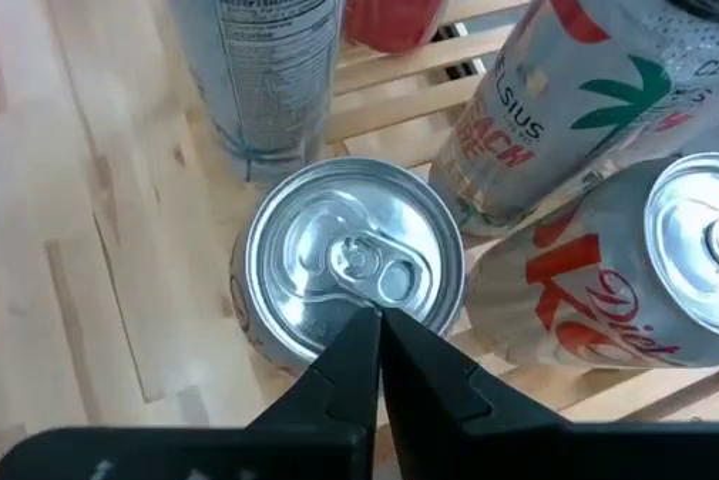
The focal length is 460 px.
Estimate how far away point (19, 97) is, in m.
0.411
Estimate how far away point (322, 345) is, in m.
0.117
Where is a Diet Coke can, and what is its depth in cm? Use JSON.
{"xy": [688, 264], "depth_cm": 12.0}
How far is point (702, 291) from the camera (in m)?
0.119
